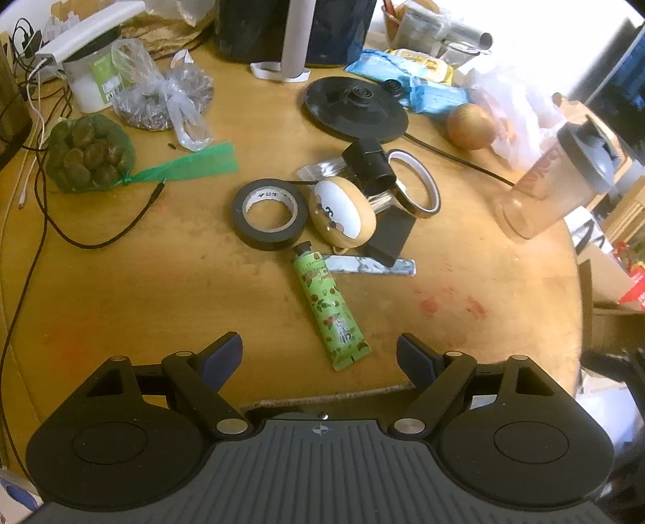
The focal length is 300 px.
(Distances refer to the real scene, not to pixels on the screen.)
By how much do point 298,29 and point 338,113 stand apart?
129mm

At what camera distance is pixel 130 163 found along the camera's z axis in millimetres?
268

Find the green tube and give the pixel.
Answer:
(329, 306)

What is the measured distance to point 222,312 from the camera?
0.25m

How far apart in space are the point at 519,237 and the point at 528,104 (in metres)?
0.22

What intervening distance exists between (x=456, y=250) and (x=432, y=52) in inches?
15.68

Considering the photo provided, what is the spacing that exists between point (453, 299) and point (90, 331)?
364 millimetres

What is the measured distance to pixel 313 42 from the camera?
359 millimetres

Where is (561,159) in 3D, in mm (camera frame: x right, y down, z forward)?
(266, -120, 232)

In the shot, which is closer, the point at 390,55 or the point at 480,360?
the point at 480,360

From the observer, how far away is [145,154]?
293 millimetres

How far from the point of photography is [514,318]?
30.4 cm

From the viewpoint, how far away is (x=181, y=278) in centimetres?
25.0

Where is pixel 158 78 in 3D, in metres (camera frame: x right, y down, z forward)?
(-0.212, -0.250, 0.293)

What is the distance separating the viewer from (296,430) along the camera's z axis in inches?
2.37

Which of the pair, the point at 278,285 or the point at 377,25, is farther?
the point at 377,25

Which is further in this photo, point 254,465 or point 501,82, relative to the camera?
point 501,82

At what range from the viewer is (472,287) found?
30.7 centimetres
